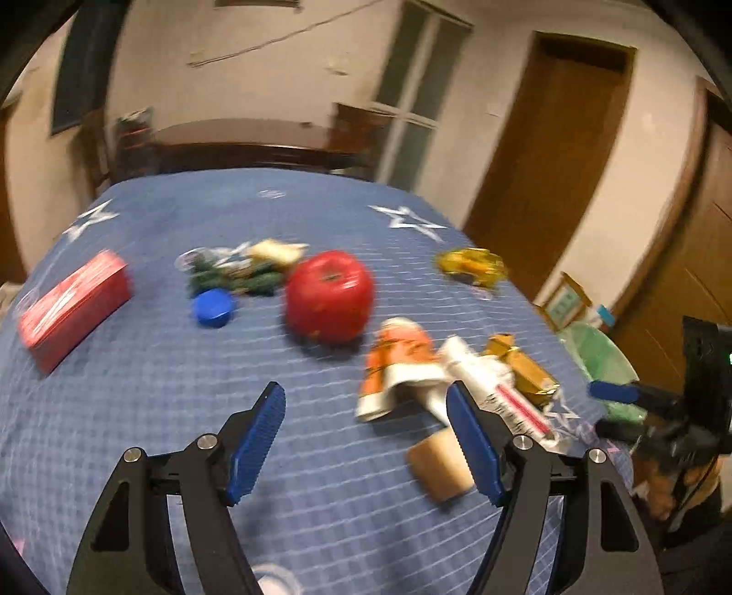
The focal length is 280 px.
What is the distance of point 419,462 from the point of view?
17.4 cm

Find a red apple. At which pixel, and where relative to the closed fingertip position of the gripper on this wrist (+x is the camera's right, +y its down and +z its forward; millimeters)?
(330,295), offset (-28, -47, 92)

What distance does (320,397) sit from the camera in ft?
0.701

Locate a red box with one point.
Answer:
(73, 306)

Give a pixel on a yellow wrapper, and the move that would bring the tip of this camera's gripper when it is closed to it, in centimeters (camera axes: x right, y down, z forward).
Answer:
(471, 265), offset (15.7, -10.2, 26.3)

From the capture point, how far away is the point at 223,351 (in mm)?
219

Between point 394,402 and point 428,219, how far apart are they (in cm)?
46.2

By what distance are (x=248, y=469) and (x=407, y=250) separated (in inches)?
16.22

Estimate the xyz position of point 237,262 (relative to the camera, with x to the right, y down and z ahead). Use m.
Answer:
(-0.153, -0.058, 0.306)

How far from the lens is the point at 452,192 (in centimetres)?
218.6

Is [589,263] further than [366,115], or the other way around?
[366,115]

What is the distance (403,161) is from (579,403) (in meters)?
2.428

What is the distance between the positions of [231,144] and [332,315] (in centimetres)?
91.7

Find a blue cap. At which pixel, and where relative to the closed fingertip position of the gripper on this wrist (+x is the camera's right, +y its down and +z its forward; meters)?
[212, 309], offset (-0.142, -0.037, 0.102)

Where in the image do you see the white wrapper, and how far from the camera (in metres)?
(490, 389), 0.210 metres

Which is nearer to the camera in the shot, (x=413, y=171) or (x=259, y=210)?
(x=259, y=210)

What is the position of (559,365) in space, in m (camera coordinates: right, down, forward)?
(0.273, 0.076, 0.323)

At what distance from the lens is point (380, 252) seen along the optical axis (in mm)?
411

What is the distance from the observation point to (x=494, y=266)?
0.396 meters

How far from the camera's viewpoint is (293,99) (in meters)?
1.548

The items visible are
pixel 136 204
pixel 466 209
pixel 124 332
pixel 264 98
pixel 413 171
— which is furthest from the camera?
pixel 413 171

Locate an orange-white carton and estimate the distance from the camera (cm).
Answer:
[398,366], 20.0 cm

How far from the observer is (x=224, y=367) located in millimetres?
207
